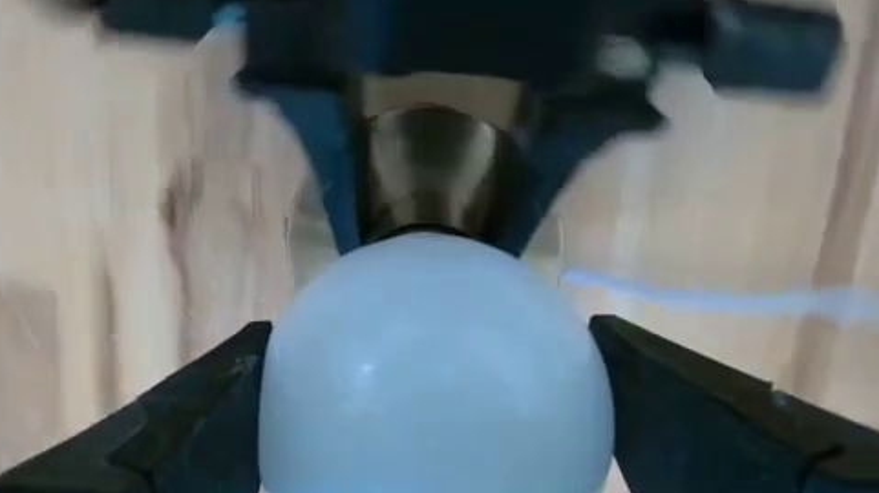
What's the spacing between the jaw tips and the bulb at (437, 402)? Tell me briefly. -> Right now, the bulb at (437, 402) is 2.5 cm from the gripper tips.
